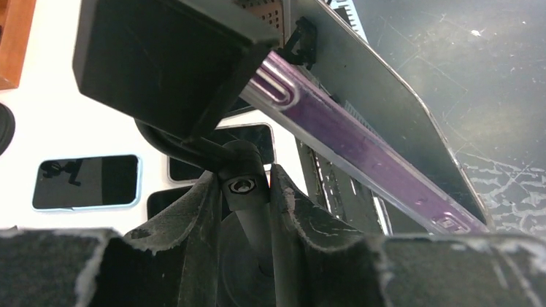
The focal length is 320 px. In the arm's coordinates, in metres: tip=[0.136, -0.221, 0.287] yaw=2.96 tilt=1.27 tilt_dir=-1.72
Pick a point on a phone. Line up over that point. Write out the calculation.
Phone: at (85, 182)
Where the gripper would land: (246, 172)
Error right in the image ≈ -0.254 m
Error up in the image ≈ 0.059 m, ignoring height (the point only appears below the landing spot because of the viewpoint)
Image right, in the arm's axes = (cos(yaw), sin(yaw)) = (cos(2.96), sin(2.96)) = (-0.984, 0.181)
Image up, in the arm's axes = (-sin(yaw), cos(yaw)) = (-0.181, -0.984)
Move = error right · image right + error up · image up = -0.254 · (-0.984, 0.181) + 0.059 · (-0.181, -0.984) = (0.239, -0.104) m
New position = tip + move = (0.136, -0.221) + (0.239, -0.104) = (0.375, -0.325) m
Distance to move = √(0.239² + (-0.104)²) = 0.261 m
Lined up before the move (within 0.02 m)? 0.261 ≥ 0.02, so no
